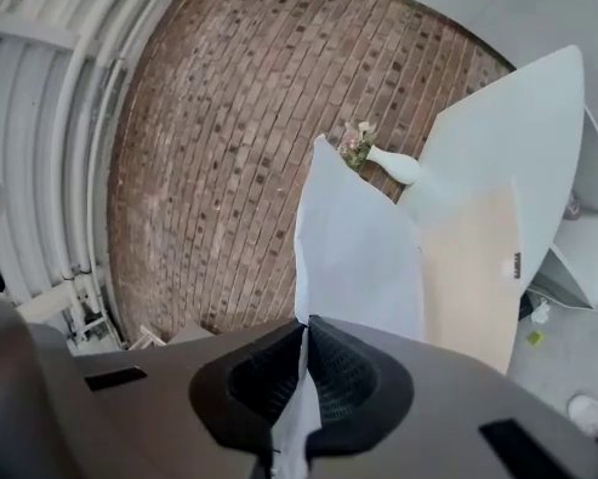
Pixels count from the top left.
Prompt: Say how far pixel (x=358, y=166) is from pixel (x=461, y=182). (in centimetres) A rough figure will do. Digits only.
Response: 44

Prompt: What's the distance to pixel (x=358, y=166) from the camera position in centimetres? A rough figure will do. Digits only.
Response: 72

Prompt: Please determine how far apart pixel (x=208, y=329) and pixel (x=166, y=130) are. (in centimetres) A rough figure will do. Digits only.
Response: 131

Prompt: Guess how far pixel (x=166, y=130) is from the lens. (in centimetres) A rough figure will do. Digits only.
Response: 83

